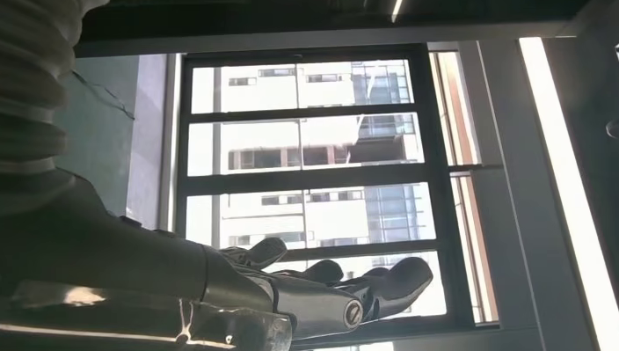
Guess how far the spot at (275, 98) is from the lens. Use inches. approx. 113.9 in
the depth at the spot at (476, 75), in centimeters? approx. 278.4 cm
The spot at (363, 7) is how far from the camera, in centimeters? approx. 49.0 cm
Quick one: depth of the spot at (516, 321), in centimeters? approx. 219.5 cm
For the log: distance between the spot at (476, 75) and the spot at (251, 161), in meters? approx. 1.804 m
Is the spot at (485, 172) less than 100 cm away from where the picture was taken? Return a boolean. false
